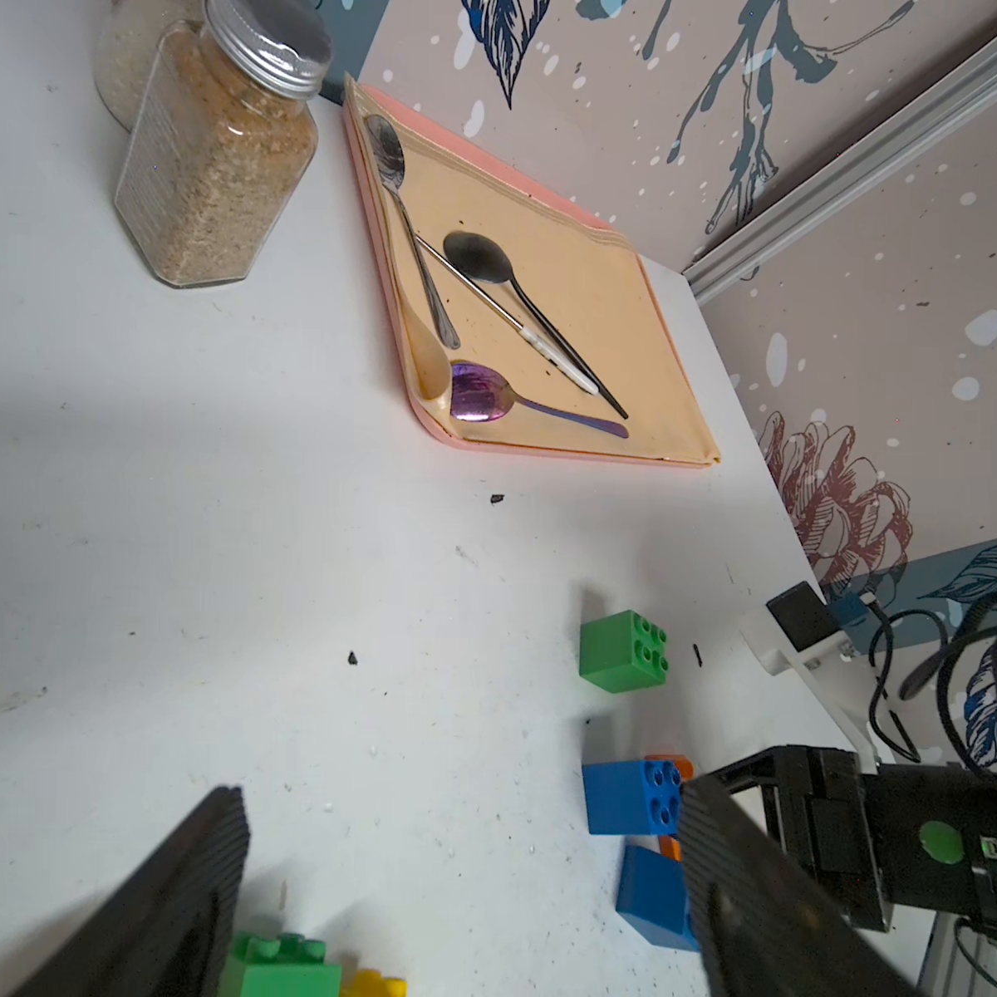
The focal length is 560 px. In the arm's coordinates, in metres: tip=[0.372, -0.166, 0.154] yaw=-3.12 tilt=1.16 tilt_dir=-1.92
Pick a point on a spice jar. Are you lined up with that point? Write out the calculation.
Spice jar: at (224, 130)
Where the gripper would land, going straight down: (195, 833)
Gap right in the picture ≈ -0.065 m (as if seen from straight overhead; perspective puts the point's pixel right of the landing spot)
Gap up in the picture ≈ 0.200 m
Picture right, in the arm's axes = (cos(yaw), sin(yaw)) = (cos(-3.12), sin(-3.12)) = (-1.000, -0.022)
Picture up, in the arm's axes = (-sin(yaw), cos(yaw)) = (0.022, -1.000)
Move = gap right × picture right + gap up × picture up = -0.065 × (-1.000, -0.022) + 0.200 × (0.022, -1.000) = (0.069, -0.199) m
Goal = tip + move = (0.372, -0.166) + (0.069, -0.199) = (0.441, -0.365) m
Distance to move = √(0.069² + (-0.199)²) = 0.211 m
Lined up (within 0.02 m)? 0.211 ≥ 0.02, so no
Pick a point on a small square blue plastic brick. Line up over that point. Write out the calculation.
Small square blue plastic brick: at (635, 791)
Where the gripper would land, going straight down: (195, 833)
Gap right in the picture ≈ 0.204 m
Gap up in the picture ≈ 0.020 m
Picture right, in the arm's axes = (cos(yaw), sin(yaw)) = (cos(-3.12), sin(-3.12)) = (-1.000, -0.022)
Picture up, in the arm's axes = (-sin(yaw), cos(yaw)) = (0.022, -1.000)
Move = gap right × picture right + gap up × picture up = 0.204 × (-1.000, -0.022) + 0.020 × (0.022, -1.000) = (-0.204, -0.024) m
Goal = tip + move = (0.372, -0.166) + (-0.204, -0.024) = (0.168, -0.190) m
Distance to move = √((-0.204)² + (-0.024)²) = 0.205 m
Lined up before moving (within 0.02 m)? 0.205 ≥ 0.02, so no
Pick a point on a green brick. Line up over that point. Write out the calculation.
Green brick: at (623, 662)
Where the gripper would land, going straight down: (195, 833)
Gap right in the picture ≈ 0.206 m
Gap up in the picture ≈ 0.081 m
Picture right, in the arm's axes = (cos(yaw), sin(yaw)) = (cos(-3.12), sin(-3.12)) = (-1.000, -0.022)
Picture up, in the arm's axes = (-sin(yaw), cos(yaw)) = (0.022, -1.000)
Move = gap right × picture right + gap up × picture up = 0.206 × (-1.000, -0.022) + 0.081 × (0.022, -1.000) = (-0.204, -0.086) m
Goal = tip + move = (0.372, -0.166) + (-0.204, -0.086) = (0.168, -0.252) m
Distance to move = √((-0.204)² + (-0.086)²) = 0.221 m
Lined up before moving (within 0.02 m)? 0.221 ≥ 0.02, so no
